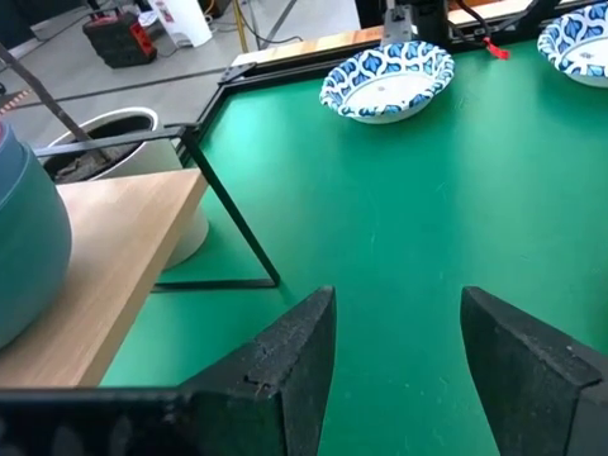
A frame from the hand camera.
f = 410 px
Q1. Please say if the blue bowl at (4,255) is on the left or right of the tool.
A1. Left.

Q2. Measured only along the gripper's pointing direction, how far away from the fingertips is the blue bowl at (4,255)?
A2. Roughly 0.07 m.

